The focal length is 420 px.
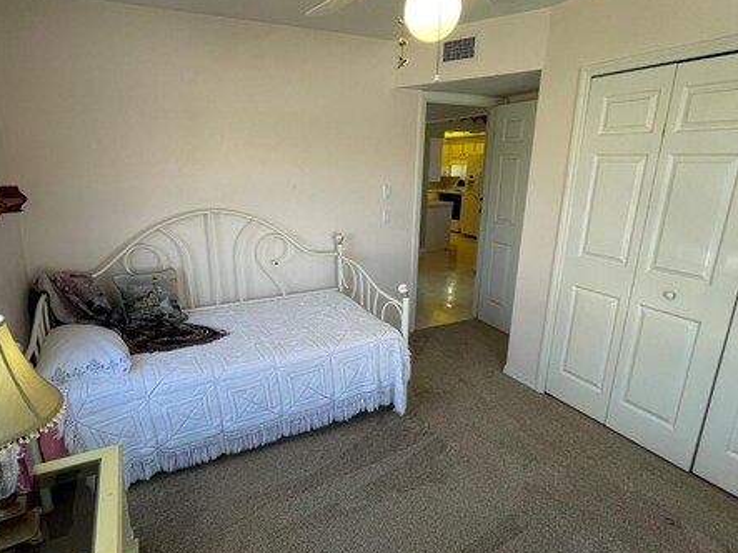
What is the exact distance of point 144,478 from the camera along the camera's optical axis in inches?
77.7

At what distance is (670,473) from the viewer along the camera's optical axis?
2.24 m

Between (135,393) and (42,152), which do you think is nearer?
(135,393)

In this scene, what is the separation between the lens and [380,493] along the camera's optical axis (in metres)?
1.99

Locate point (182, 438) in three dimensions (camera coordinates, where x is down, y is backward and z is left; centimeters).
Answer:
(79, -198, 91)

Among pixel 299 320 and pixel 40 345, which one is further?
pixel 299 320

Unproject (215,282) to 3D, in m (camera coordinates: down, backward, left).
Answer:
(0.04, -2.92, 1.10)

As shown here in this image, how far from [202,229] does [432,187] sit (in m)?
6.63

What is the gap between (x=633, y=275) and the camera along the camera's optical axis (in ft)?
7.72

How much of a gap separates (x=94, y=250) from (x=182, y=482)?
4.93ft

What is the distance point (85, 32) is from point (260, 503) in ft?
8.77

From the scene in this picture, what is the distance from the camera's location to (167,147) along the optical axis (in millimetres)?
2589

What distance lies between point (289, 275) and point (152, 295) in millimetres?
993

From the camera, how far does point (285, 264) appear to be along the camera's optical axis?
3150mm

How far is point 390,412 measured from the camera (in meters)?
2.63

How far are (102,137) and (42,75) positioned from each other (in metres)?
0.40

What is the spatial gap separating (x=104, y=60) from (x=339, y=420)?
2.48m

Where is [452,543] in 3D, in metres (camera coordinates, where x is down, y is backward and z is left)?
(1.09, -1.75, -0.33)

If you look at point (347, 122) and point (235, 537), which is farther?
point (347, 122)

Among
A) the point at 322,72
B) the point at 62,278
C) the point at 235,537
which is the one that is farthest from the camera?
the point at 322,72

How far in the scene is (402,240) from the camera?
362 cm

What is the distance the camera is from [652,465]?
229 centimetres

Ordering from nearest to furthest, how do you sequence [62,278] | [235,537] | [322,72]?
[235,537]
[62,278]
[322,72]
